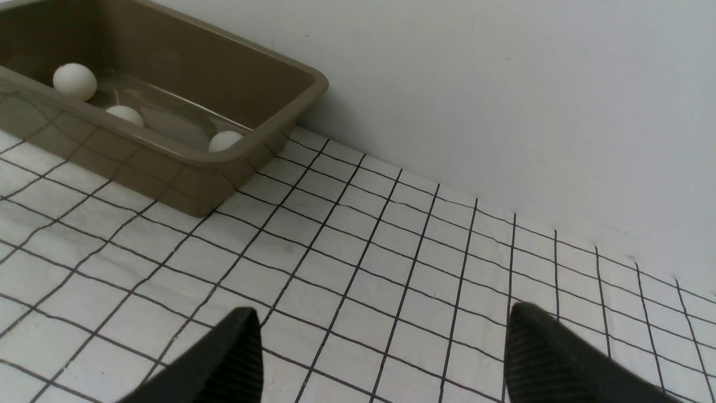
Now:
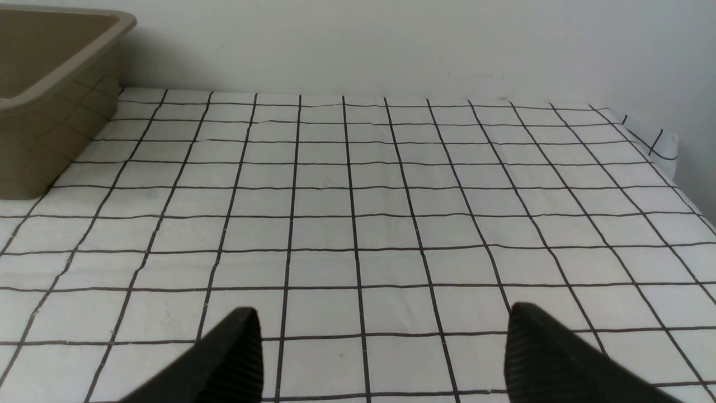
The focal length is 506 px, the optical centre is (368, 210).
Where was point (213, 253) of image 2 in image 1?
[323, 331]
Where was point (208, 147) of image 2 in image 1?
[346, 214]
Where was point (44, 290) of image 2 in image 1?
[186, 317]
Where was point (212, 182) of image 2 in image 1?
[340, 253]
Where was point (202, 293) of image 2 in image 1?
[305, 371]
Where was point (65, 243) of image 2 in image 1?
[211, 273]
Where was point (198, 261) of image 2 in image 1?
[309, 335]
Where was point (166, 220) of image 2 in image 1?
[294, 281]
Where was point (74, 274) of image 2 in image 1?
[211, 308]
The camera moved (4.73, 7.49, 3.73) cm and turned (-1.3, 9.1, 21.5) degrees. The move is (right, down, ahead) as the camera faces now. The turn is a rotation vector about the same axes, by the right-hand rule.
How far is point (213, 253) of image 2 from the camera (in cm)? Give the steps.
Match in image 1: (323, 331)
Lens distortion: small
With the camera's turn undone = (323, 331) rotated by (1.3, -9.1, -21.5) degrees = (289, 345)
Parallax in y = 345 - 253 = 92 px
Pixels from centre = 345 - 210 = 135 px
Depth = (focal length * move down - pixels from centre * move ahead) / parallax = (506 * 7.49 - 135 * 3.73) / 92 = (3789.94 - 503.55) / 92 = 3286.39 / 92 = 35.7 cm
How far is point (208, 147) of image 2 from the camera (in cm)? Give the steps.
Match in image 1: (346, 214)
Lens distortion: small
With the camera's turn undone = (346, 214) rotated by (1.3, -9.1, -21.5) degrees = (267, 226)
Parallax in y = 226 - 147 = 79 px
Pixels from centre = 226 - 210 = 16 px
Depth = (focal length * move down - pixels from centre * move ahead) / parallax = (506 * 7.49 - 16 * 3.73) / 79 = (3789.94 - 59.68) / 79 = 3730.26 / 79 = 47.2 cm
